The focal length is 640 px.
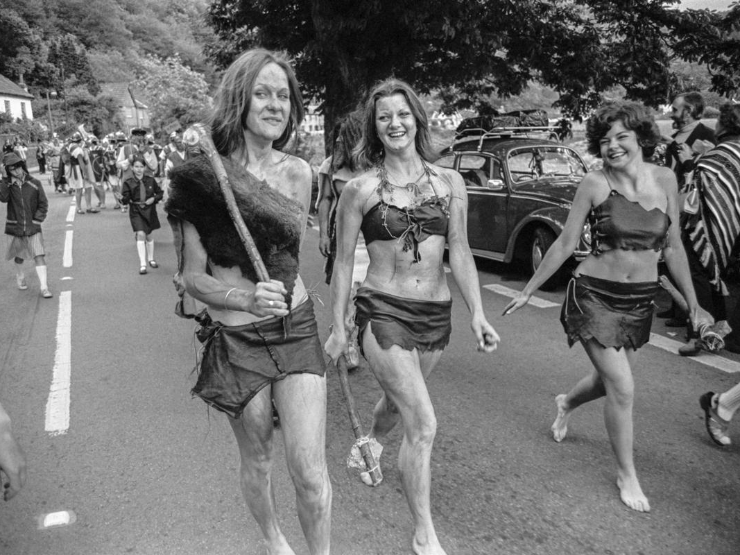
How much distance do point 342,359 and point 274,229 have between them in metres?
2.02

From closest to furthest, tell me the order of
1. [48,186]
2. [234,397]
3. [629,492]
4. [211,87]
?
[234,397] < [629,492] < [48,186] < [211,87]

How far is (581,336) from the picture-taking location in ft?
10.7

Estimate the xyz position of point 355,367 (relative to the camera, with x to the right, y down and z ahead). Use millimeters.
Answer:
(-122, 750, 5375)

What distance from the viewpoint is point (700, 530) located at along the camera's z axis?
299 centimetres

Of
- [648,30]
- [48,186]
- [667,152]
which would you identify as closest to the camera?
[667,152]

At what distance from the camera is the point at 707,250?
225 inches

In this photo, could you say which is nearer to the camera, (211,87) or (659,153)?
(659,153)

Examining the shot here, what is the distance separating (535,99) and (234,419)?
47.5 ft

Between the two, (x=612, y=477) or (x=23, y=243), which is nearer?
(x=612, y=477)

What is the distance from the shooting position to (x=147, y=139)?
14.0 meters

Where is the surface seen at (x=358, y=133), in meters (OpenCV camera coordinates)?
(-0.09, -1.08, 4.84)

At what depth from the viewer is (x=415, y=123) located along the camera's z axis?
3.05m

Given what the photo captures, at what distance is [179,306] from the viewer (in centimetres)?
272

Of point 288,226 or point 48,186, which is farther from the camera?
point 48,186

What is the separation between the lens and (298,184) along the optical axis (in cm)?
247

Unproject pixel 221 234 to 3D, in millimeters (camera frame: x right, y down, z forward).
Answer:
(-523, -153, 2267)

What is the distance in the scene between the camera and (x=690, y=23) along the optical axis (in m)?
10.6

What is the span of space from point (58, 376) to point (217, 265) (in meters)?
3.71

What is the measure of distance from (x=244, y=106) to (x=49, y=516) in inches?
91.4

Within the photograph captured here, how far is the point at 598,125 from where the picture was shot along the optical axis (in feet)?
10.9

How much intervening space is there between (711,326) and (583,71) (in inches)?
378

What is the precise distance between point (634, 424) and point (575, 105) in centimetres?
962
